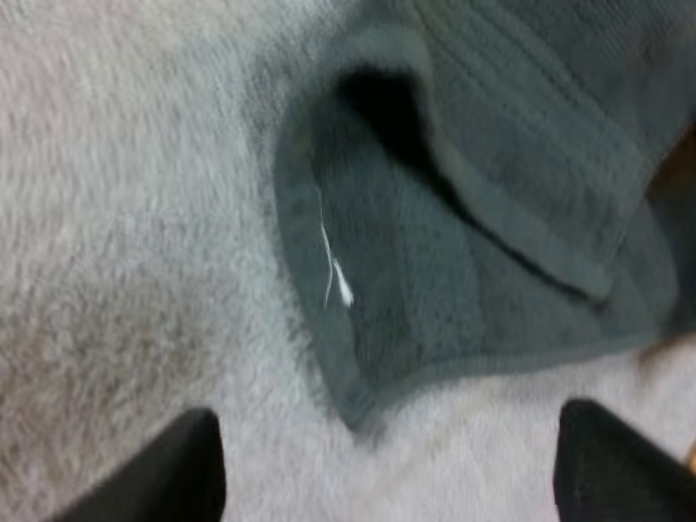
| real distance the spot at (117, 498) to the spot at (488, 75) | 21.2cm |
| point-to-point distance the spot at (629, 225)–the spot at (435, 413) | 14.0cm |
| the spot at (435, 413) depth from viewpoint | 23.6cm |
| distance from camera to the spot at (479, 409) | 25.1cm |
